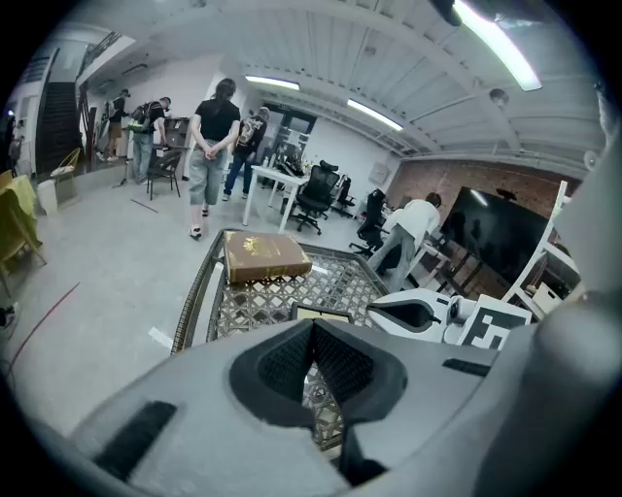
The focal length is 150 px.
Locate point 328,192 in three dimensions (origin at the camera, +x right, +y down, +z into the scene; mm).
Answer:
(302, -952, 2448)

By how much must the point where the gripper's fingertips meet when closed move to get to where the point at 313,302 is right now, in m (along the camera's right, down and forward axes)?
(-0.001, 0.089, 0.253)

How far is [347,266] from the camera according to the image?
58.7cm

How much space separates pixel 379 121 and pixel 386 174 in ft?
5.659

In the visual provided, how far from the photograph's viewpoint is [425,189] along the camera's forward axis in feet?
8.826

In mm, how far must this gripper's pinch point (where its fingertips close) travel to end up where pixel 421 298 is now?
154

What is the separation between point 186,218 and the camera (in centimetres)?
143.8

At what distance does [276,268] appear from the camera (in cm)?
34.1

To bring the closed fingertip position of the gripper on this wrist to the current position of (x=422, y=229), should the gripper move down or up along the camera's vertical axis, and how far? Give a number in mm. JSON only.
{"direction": "up", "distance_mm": 248}

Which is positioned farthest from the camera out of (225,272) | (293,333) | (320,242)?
(320,242)

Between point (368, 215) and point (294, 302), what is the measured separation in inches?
81.95

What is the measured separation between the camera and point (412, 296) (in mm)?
174

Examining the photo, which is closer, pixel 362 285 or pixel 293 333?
pixel 293 333

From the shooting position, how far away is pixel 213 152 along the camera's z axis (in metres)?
1.027

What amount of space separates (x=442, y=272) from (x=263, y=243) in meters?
2.385

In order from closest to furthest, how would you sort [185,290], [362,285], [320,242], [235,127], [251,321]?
[251,321], [362,285], [185,290], [235,127], [320,242]

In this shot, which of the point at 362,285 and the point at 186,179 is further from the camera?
the point at 186,179

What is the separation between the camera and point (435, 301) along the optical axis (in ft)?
0.495

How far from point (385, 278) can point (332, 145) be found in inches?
162.12

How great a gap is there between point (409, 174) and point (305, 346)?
4.783 metres

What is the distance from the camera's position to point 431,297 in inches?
6.26

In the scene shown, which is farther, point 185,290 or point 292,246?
point 185,290

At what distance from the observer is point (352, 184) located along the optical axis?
4427 mm

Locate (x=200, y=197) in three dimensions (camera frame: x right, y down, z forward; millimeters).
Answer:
(-1087, -494, 1214)

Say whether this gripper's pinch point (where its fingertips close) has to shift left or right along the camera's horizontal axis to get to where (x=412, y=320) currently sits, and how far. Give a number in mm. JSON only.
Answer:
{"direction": "right", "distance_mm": 135}

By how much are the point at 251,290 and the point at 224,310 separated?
7.7 centimetres

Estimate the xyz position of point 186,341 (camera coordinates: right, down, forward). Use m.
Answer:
(-0.196, 0.148, 0.165)
